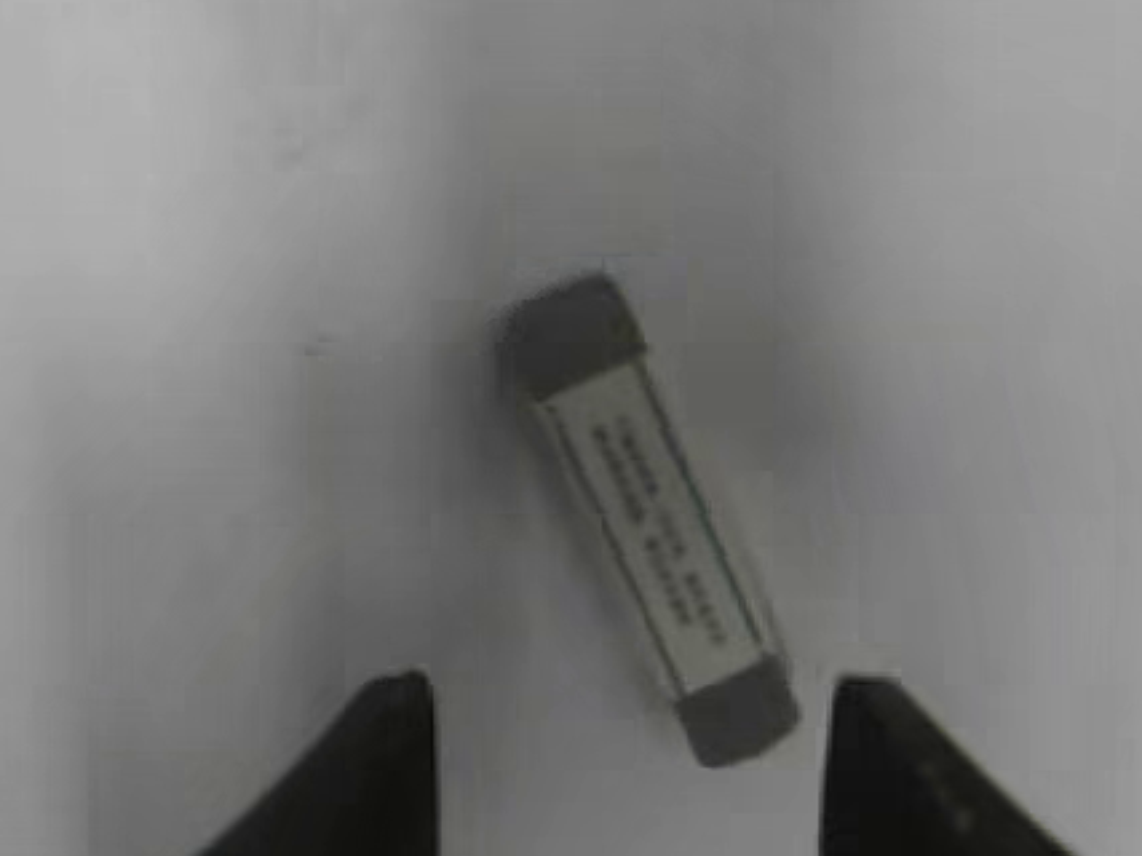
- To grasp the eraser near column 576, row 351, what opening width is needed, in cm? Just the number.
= 1.5
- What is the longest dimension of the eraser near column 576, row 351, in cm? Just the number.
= 6.7
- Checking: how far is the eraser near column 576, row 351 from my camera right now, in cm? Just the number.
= 15.6
